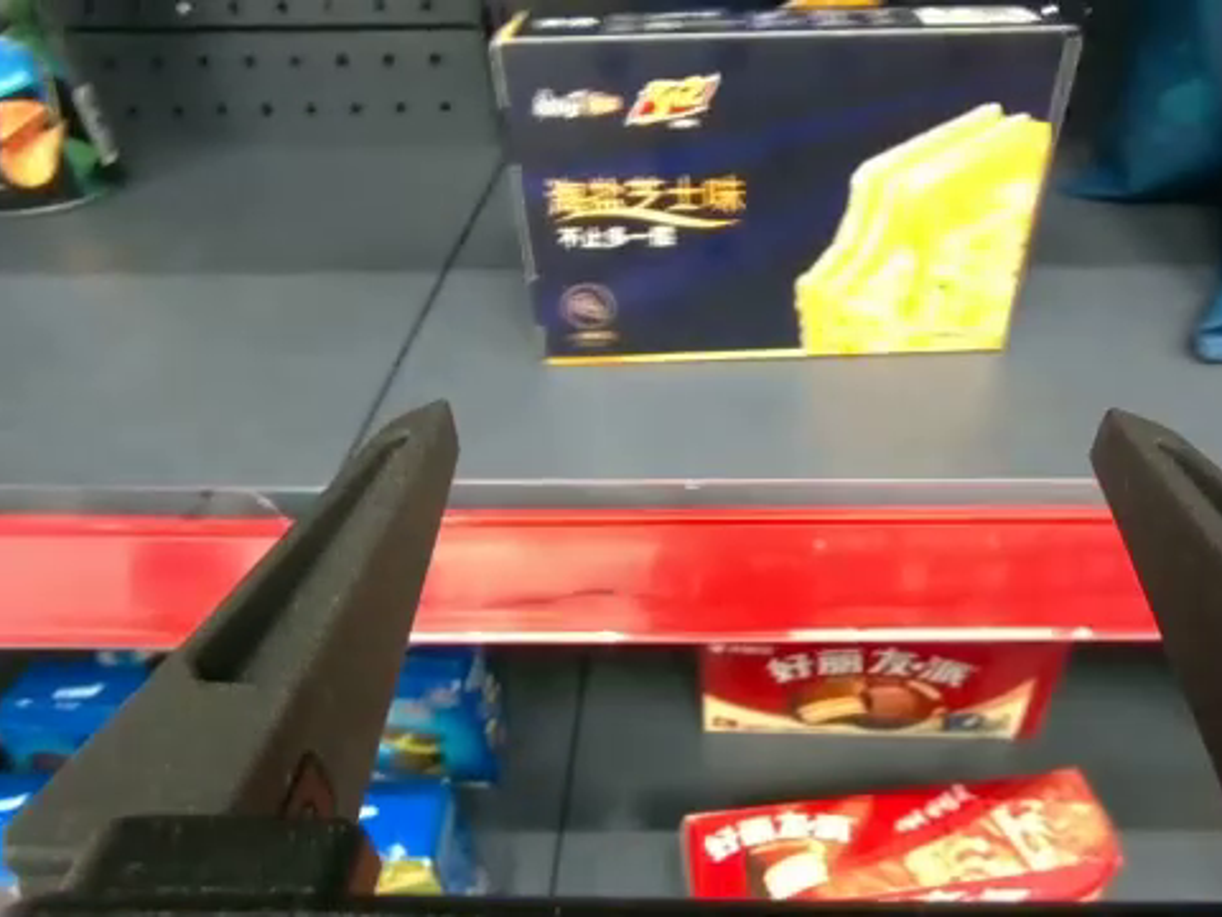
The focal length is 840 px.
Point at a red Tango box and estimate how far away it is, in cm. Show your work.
Position in the image: (1006, 839)
Opposite edges: (683, 835), (1113, 835)
Size in the image = 1113 − 683 = 430 px
Real size ≈ 25.4 cm
Distance = focal length × real size ÷ size in the image = 840 × 25.4 ÷ 430 = 49.6 cm
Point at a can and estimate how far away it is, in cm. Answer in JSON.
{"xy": [8, 118], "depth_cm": 36.6}
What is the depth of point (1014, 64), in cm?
27.0
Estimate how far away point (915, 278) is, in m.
0.29
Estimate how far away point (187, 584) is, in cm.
24.6
